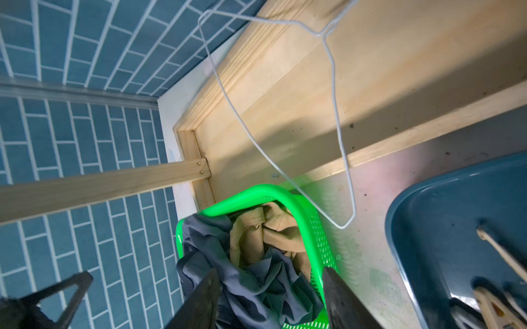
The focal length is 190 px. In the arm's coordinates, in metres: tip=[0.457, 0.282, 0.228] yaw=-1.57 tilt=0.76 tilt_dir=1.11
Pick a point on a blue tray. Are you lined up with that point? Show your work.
Blue tray: pixel (445, 261)
Going straight down, the gripper lands at: (367, 193)
Error right in the picture ≈ 0.083 m
Error up in the picture ≈ -0.058 m
Picture right, in the arm's axes = (cos(yaw), sin(yaw)) = (cos(-1.57), sin(-1.57)) = (0.001, -1.000)
Picture up, in the arm's axes = (-sin(yaw), cos(yaw)) = (1.000, 0.001)
Move = error right × picture right + error up × picture up = 0.083 × (0.001, -1.000) + (-0.058) × (1.000, 0.001) = (-0.058, -0.083) m
Goal = tip + move = (0.457, 0.282) + (-0.058, -0.083) = (0.399, 0.199) m
Length of the move = √((-0.058)² + (-0.083)²) = 0.101 m
Lined up (within 0.02 m)? 0.101 ≥ 0.02, so no
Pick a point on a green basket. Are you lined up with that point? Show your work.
Green basket: pixel (258, 194)
Going straight down, the gripper lands at: (367, 193)
Error right in the picture ≈ -0.115 m
Error up in the picture ≈ -0.005 m
Picture right, in the arm's axes = (cos(yaw), sin(yaw)) = (cos(-1.57), sin(-1.57)) = (0.001, -1.000)
Picture up, in the arm's axes = (-sin(yaw), cos(yaw)) = (1.000, 0.001)
Move = error right × picture right + error up × picture up = -0.115 × (0.001, -1.000) + (-0.005) × (1.000, 0.001) = (-0.005, 0.115) m
Goal = tip + move = (0.457, 0.282) + (-0.005, 0.115) = (0.452, 0.397) m
Length of the move = √((-0.005)² + 0.115²) = 0.115 m
Lined up (within 0.02 m)? 0.115 ≥ 0.02, so no
